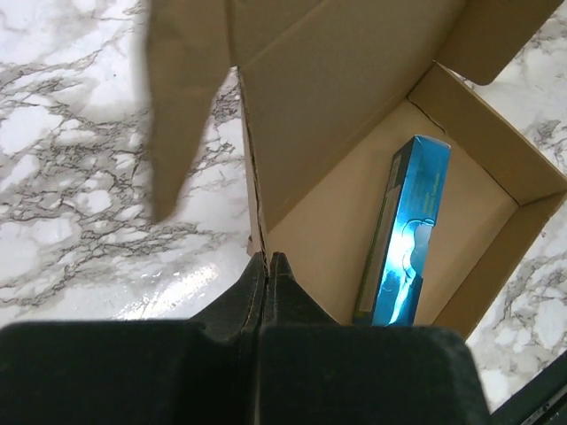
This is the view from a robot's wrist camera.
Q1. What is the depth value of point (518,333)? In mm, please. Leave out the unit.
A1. 354

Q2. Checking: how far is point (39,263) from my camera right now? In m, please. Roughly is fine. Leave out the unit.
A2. 0.30

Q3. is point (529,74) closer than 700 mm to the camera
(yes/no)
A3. Yes

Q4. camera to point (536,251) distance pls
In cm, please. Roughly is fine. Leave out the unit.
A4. 38

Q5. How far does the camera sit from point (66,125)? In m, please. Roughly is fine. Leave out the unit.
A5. 0.33

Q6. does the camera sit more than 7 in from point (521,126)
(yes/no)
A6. Yes

